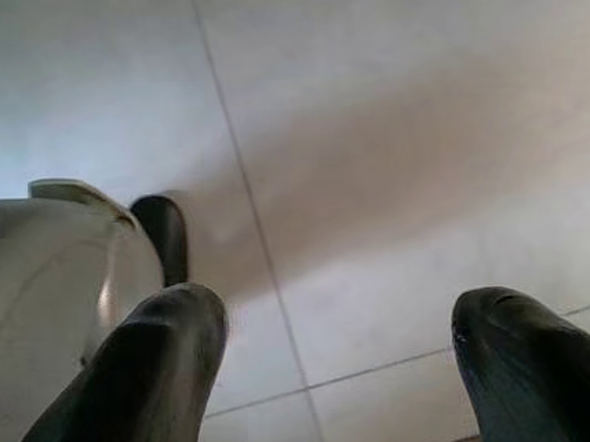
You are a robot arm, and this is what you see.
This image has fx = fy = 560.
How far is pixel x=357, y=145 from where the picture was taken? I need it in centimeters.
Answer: Its depth is about 61.2 centimeters.
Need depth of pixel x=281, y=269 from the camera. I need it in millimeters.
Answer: Maybe 627 millimeters.
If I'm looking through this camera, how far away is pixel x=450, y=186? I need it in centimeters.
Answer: Roughly 61.7 centimeters.
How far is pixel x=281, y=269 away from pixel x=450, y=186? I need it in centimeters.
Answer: Around 21.0 centimeters, point to point.
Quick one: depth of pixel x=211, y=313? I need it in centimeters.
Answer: About 9.4 centimeters.
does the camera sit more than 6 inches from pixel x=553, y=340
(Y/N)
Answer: N
